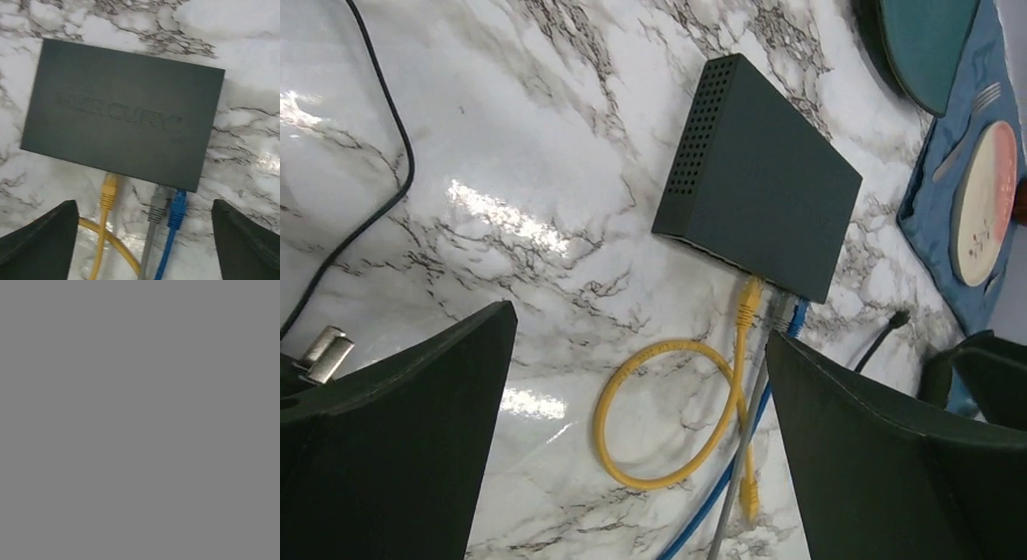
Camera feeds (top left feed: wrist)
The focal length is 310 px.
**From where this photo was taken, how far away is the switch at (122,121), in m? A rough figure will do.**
0.25

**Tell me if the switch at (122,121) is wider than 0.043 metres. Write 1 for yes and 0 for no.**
1

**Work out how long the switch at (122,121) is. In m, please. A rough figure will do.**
0.16

